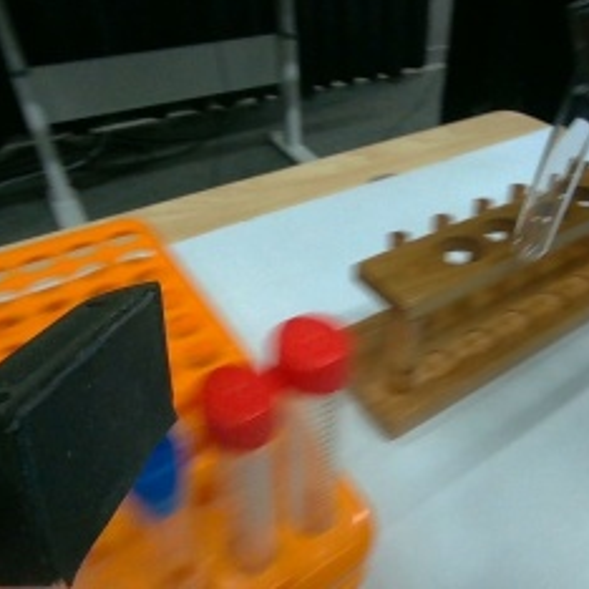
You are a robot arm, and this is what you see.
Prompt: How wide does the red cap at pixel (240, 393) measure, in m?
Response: About 0.016 metres

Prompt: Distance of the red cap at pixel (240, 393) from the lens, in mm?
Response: About 129 millimetres

